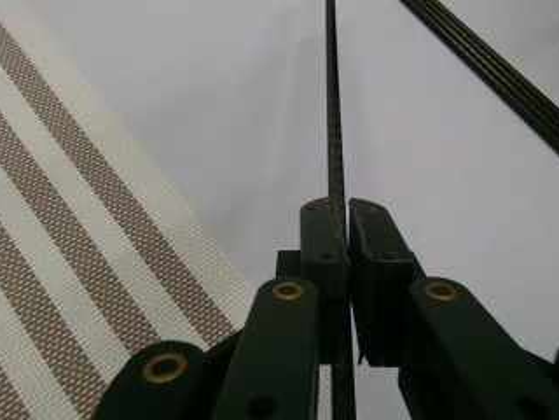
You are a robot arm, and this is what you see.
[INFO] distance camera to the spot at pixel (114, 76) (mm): 188
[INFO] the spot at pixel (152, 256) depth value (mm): 156
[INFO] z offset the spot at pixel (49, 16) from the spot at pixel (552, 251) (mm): 30
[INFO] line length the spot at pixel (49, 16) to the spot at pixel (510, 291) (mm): 259
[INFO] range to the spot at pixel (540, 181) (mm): 185
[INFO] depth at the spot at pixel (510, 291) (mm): 160
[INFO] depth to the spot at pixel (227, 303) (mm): 150
